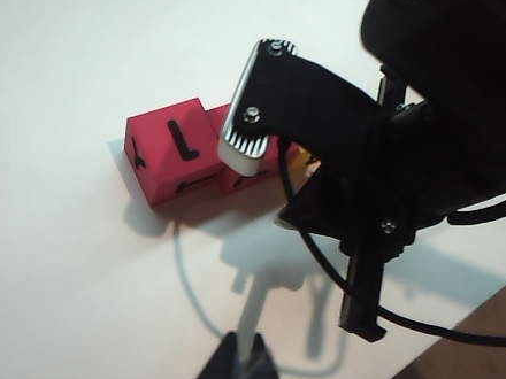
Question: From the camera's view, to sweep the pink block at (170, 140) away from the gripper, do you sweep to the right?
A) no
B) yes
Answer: A) no

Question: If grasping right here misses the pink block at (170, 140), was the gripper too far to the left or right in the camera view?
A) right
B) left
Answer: A) right

